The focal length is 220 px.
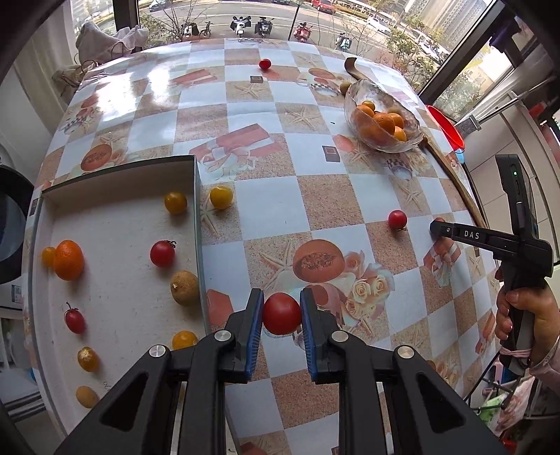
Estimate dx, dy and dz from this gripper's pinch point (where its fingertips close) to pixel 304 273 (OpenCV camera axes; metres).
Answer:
(0.021, -0.003, 0.065)

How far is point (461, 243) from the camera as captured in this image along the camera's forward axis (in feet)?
0.845

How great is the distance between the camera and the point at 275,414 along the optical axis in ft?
0.491

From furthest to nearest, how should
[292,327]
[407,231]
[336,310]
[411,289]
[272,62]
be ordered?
[272,62], [407,231], [411,289], [336,310], [292,327]

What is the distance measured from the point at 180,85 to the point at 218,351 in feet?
1.129

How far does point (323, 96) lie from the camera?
0.281 metres

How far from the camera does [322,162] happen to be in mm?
237

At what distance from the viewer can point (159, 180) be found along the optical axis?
0.183 metres

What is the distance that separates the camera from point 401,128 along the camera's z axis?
263 mm

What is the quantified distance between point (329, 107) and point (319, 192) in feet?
0.520

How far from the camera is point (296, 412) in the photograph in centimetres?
15.4

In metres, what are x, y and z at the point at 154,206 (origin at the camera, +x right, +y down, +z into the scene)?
(-0.123, -0.031, 0.181)

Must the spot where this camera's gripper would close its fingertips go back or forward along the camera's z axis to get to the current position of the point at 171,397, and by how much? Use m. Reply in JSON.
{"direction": "back", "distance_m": 0.078}

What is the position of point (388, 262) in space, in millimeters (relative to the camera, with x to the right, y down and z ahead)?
(117, 25, 217)

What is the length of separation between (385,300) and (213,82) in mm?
371

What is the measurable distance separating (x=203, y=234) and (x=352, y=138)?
22.8cm

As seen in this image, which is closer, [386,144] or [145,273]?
[145,273]

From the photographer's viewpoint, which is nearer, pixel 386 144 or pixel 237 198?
pixel 237 198

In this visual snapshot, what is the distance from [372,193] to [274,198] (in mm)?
121

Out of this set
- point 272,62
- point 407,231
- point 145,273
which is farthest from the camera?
point 272,62

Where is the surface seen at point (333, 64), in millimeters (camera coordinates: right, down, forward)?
(105, -358, 328)

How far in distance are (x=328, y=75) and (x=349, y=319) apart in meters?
0.398

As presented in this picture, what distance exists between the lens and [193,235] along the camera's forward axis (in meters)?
0.182

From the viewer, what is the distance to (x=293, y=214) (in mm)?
210

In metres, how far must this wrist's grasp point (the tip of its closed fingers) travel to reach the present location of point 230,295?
0.065

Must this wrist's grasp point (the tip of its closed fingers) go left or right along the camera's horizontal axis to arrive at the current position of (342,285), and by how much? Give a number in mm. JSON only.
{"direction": "right", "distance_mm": 58}

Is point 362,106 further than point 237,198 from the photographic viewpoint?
Yes
